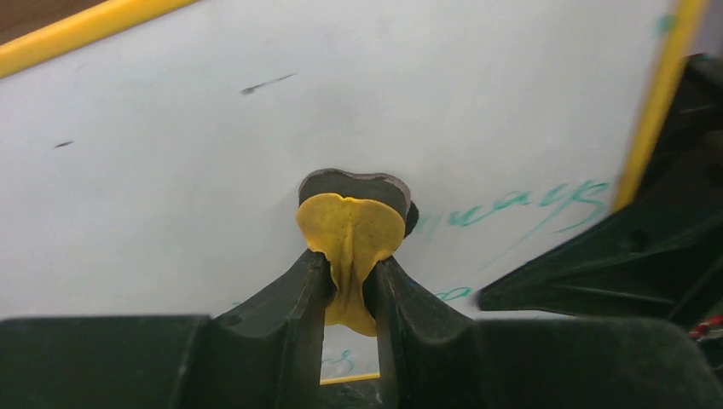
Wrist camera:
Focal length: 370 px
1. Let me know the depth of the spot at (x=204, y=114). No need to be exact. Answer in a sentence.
I'd say 106 millimetres.
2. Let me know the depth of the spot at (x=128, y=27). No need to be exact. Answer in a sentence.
I'd say 89 millimetres.
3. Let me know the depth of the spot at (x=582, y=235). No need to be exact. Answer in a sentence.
I'd say 152 millimetres.
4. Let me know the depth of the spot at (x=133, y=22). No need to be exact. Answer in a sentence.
I'd say 88 millimetres.
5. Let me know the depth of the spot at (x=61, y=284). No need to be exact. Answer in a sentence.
I'd say 154 millimetres.
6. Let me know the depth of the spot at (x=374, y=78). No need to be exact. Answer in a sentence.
I'd say 96 millimetres.
